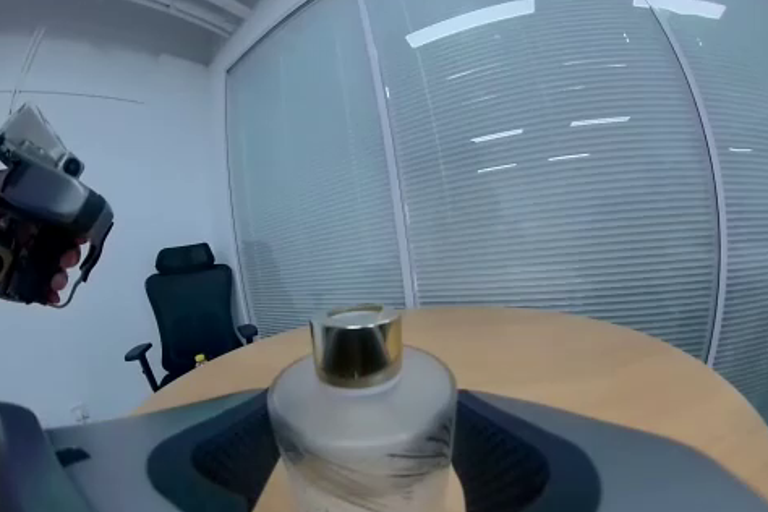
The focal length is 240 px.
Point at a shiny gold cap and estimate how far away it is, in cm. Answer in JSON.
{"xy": [358, 345], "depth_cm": 6.8}
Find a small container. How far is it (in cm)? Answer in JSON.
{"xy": [362, 473], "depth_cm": 5.9}
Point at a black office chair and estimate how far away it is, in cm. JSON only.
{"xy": [188, 297], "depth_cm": 124.1}
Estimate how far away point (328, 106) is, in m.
0.95
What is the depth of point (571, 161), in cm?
55.3
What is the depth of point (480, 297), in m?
0.76
